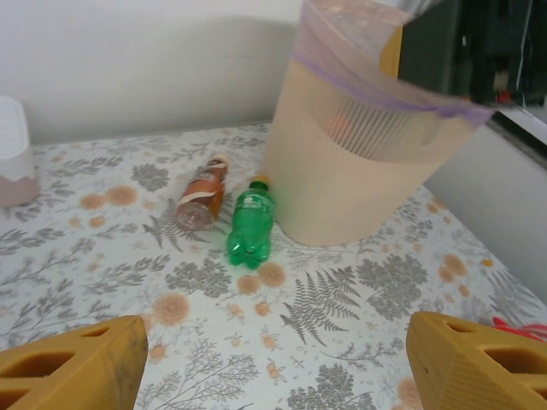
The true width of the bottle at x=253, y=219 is 5.7 cm.
